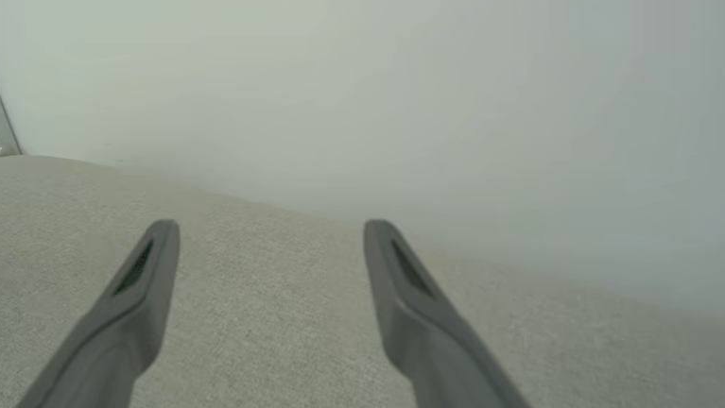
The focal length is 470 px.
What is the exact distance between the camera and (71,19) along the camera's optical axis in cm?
63.0

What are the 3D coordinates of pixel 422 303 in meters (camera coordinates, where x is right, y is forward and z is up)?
(0.010, 0.085, -0.018)

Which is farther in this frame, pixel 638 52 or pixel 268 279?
pixel 638 52

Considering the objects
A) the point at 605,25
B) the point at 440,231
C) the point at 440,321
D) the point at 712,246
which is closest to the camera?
the point at 440,321

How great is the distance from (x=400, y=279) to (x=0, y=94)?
3.357 feet

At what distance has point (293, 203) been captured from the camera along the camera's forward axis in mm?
626

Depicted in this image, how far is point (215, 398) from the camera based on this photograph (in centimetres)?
23.7

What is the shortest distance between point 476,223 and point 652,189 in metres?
0.159

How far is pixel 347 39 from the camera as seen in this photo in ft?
1.651

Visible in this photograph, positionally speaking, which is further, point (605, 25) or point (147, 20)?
point (147, 20)

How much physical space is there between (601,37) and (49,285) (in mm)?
491

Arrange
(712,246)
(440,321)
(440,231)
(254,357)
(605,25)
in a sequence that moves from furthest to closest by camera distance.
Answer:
(440,231), (712,246), (605,25), (254,357), (440,321)

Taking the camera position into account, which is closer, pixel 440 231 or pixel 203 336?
pixel 203 336

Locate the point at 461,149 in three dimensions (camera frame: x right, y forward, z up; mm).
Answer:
(102, 518, 58)

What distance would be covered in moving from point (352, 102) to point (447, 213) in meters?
0.167

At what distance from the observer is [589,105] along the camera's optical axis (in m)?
0.460

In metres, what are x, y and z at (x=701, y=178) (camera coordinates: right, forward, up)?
(0.291, 0.457, 0.023)

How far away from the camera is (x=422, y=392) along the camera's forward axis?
0.261 ft

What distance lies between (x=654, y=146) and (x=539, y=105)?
10.1 cm

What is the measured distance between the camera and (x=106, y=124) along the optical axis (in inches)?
27.77

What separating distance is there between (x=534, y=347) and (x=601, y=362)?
3.6cm

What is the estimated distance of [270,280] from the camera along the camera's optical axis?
330 mm

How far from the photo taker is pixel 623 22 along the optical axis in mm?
424
